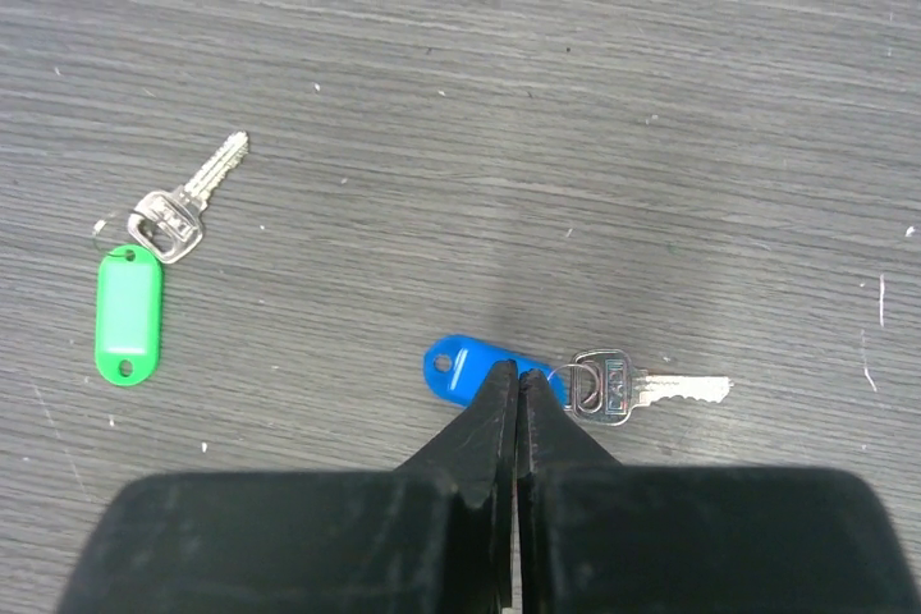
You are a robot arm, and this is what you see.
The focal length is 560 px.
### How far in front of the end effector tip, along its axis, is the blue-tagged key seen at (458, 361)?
2.4 centimetres

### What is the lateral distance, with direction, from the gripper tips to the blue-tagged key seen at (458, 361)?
left: 2.0 centimetres

